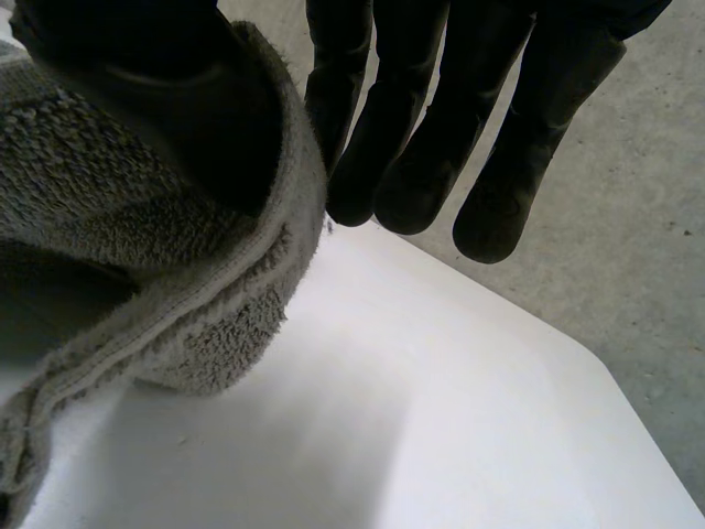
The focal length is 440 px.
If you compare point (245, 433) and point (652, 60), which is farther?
point (652, 60)

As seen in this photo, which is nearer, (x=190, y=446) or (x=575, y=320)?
(x=190, y=446)

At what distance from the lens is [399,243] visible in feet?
2.150

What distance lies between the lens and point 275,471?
0.176 m

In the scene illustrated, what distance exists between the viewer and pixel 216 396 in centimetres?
19.6

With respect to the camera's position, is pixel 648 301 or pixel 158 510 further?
pixel 648 301

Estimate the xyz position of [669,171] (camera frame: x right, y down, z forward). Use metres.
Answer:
(0.432, -0.121, 0.579)

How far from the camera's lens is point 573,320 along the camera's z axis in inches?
25.72

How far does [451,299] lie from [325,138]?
41.2cm

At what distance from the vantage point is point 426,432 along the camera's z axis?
251 millimetres

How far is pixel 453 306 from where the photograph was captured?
19.62 inches

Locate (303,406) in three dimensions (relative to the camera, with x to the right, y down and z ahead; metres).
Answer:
(-0.023, 0.073, 0.219)

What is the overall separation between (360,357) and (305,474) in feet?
0.382

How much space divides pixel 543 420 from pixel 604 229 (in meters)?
0.383

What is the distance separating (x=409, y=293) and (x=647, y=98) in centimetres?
42.6

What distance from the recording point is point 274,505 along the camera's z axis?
162 mm

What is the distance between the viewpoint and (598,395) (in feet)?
1.568

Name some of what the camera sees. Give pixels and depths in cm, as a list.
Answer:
- bare tabletop (441, 419): 27.2 cm
